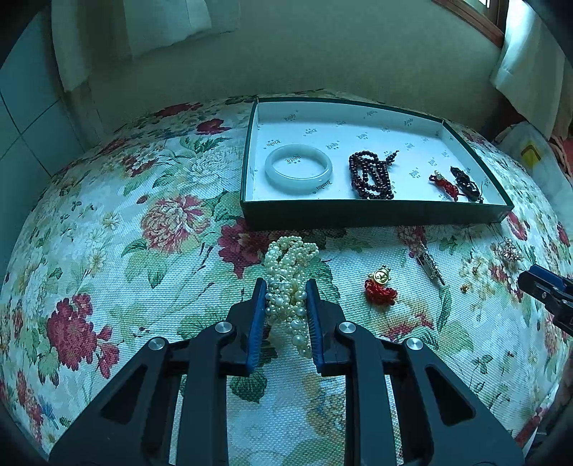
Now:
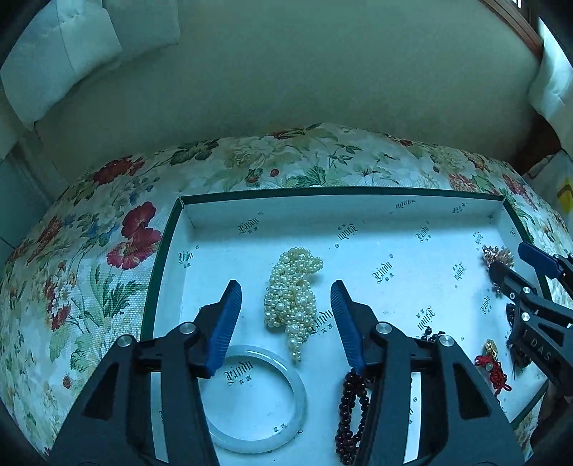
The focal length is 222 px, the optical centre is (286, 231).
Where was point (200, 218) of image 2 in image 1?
[266, 109]
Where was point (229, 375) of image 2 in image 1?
[288, 159]
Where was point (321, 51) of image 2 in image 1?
[325, 45]
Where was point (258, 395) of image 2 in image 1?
[305, 166]
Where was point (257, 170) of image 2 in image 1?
hidden
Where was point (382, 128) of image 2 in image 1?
[366, 97]
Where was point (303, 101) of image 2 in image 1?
[313, 76]
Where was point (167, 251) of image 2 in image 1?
[255, 112]
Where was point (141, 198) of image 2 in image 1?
[208, 117]
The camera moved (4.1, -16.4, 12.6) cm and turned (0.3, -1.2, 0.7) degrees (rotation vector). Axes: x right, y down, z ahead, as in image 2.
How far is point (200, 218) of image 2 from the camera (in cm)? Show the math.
In image 1: (266, 109)
Lens distortion: too large to triangulate
Depth by eye ≈ 15.9 cm
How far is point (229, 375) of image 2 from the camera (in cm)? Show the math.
In image 1: (288, 159)
Lens distortion: too large to triangulate
Depth by eye ≈ 10.9 cm
